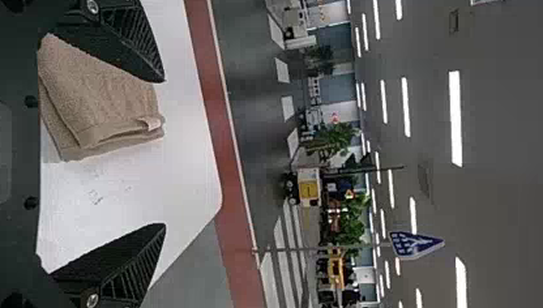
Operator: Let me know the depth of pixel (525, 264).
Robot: 2664mm from the camera.
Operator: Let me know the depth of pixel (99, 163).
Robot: 327mm from the camera.
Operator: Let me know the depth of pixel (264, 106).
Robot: 4996mm from the camera.
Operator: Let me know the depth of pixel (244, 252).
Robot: 3179mm from the camera.
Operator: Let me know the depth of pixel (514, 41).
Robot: 2396mm from the camera.
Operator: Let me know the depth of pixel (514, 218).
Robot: 2725mm from the camera.
